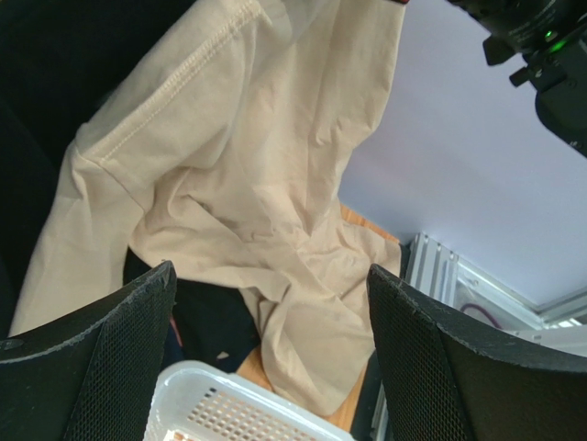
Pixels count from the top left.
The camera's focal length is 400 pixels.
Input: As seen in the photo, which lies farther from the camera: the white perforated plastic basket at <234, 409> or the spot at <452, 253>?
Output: spot at <452, 253>
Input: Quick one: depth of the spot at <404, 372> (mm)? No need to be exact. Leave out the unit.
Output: 109
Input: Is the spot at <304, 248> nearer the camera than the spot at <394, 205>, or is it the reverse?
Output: spot at <304, 248>
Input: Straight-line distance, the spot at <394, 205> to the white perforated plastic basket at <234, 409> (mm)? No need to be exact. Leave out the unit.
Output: 487
